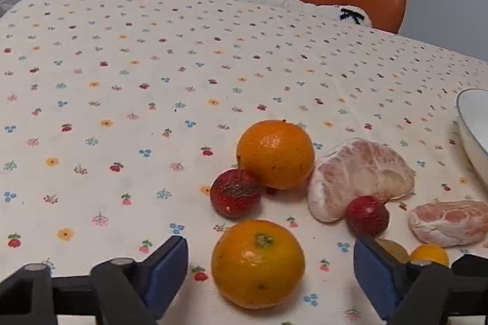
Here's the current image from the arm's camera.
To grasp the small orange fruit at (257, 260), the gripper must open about 3.6 cm.
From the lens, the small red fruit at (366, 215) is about 20.6 cm away.
